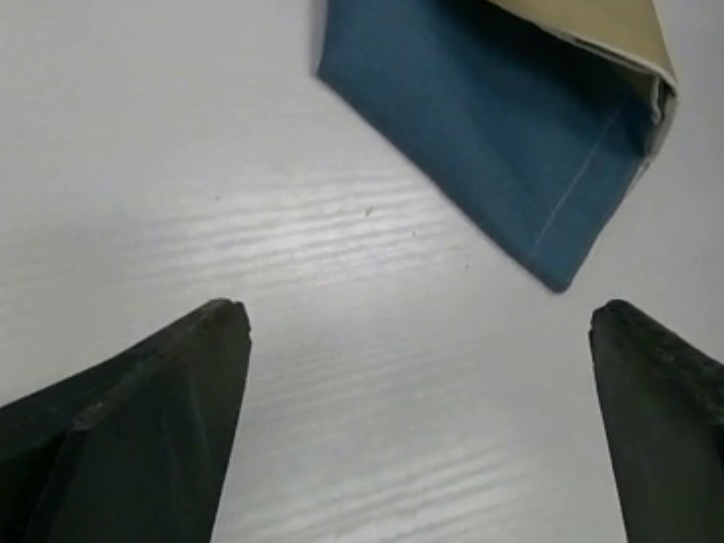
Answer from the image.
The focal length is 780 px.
[request] Distance of point 312,214 from the lens?
[reply] 255 mm, roughly.
[request] Give the depth of point 48,488 relative to the camera.
[reply] Estimated at 85 mm.
[request] How far away from the viewer does point 136,334 sit?
[reply] Roughly 231 mm from the viewpoint.
[request] please estimate depth for point 306,228
[reply] It's about 254 mm away.
[request] Looking at this photo, what's the depth of point 296,476?
[reply] I'd estimate 243 mm.
